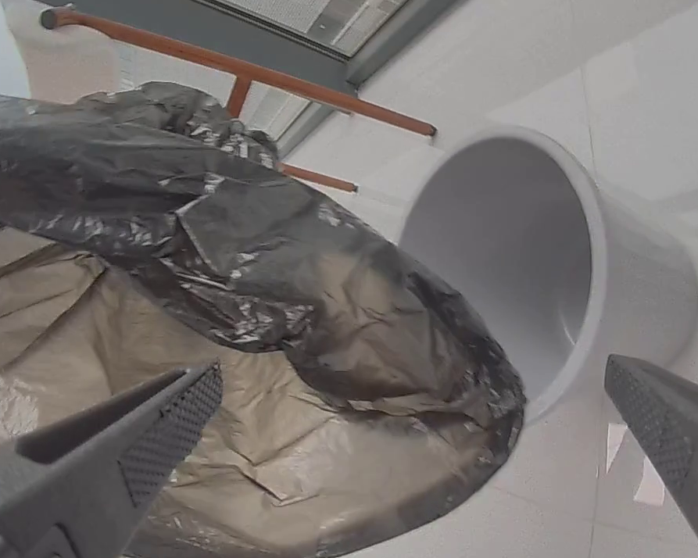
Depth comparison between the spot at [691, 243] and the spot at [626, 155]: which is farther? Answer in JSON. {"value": "spot at [626, 155]"}
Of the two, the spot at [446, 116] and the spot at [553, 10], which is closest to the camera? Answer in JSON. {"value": "spot at [553, 10]"}
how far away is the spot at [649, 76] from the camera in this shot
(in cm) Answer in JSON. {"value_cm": 34.7}
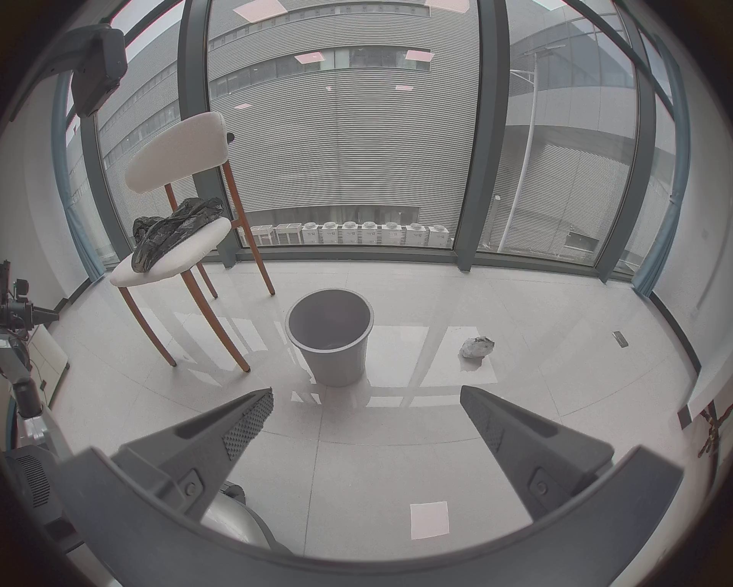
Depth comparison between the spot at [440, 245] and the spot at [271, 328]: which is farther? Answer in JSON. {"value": "spot at [440, 245]"}
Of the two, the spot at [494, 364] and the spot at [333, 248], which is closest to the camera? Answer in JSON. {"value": "spot at [494, 364]"}
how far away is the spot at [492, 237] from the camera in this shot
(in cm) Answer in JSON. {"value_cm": 106.9}
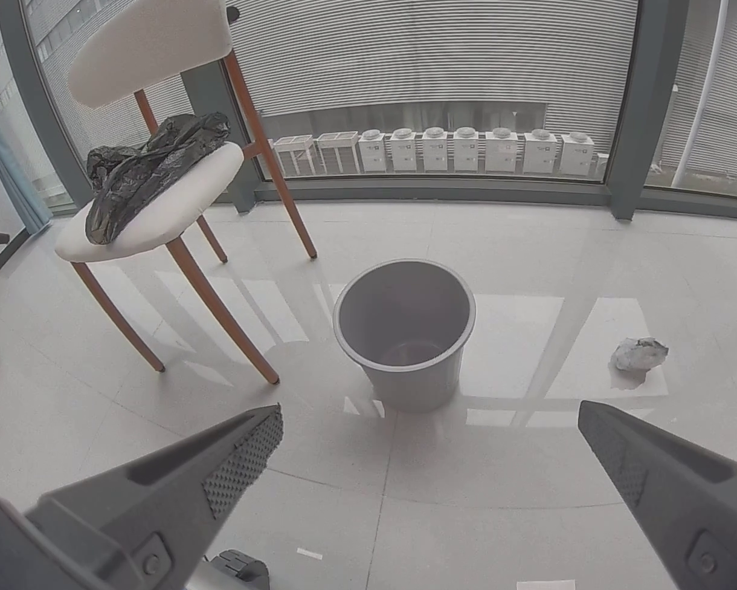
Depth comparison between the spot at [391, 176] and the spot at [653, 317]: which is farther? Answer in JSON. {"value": "spot at [391, 176]"}
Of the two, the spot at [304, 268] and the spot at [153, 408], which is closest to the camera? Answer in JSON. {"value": "spot at [153, 408]"}
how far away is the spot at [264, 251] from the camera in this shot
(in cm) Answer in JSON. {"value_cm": 105.8}
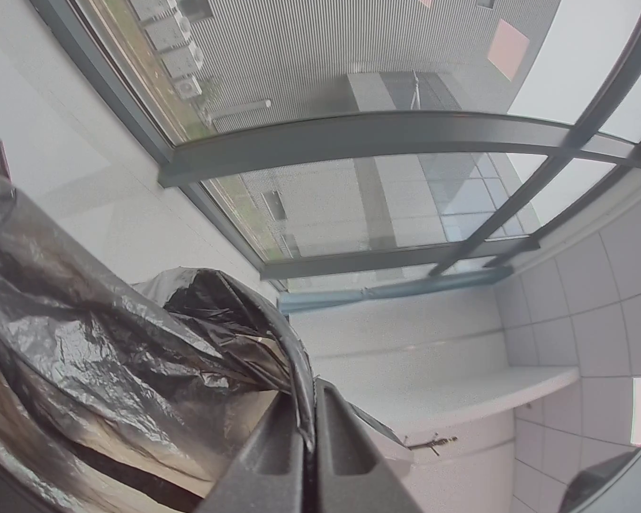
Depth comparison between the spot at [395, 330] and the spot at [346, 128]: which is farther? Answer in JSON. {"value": "spot at [395, 330]"}
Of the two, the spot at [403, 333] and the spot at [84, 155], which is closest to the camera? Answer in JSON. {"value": "spot at [84, 155]"}
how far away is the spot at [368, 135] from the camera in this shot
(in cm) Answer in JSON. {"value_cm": 86.1}
